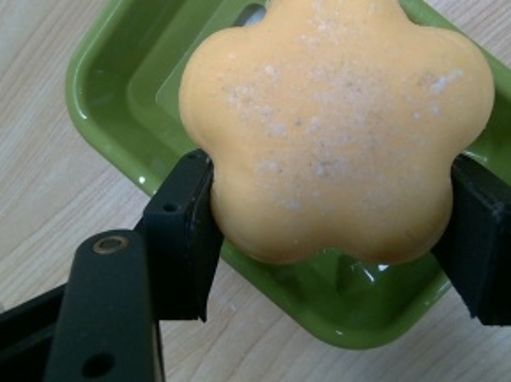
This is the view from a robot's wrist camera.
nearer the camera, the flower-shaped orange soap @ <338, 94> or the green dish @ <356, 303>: the flower-shaped orange soap
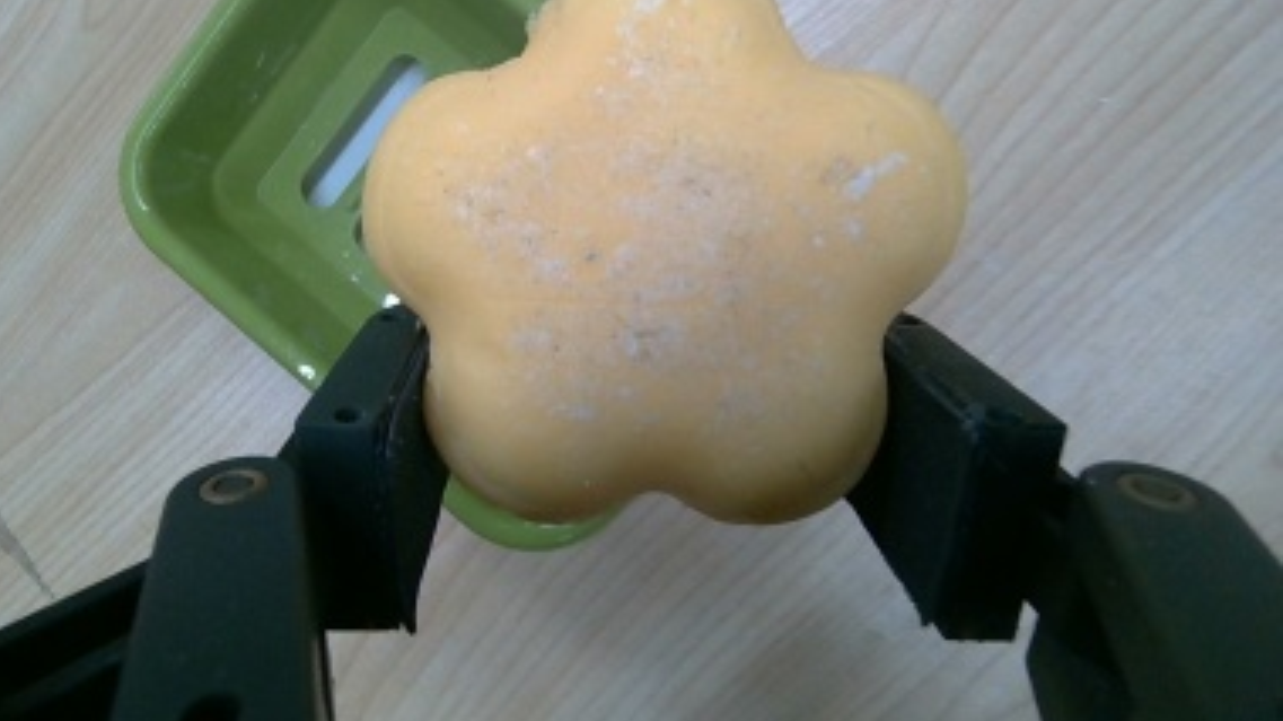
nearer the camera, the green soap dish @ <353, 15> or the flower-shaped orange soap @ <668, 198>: the flower-shaped orange soap
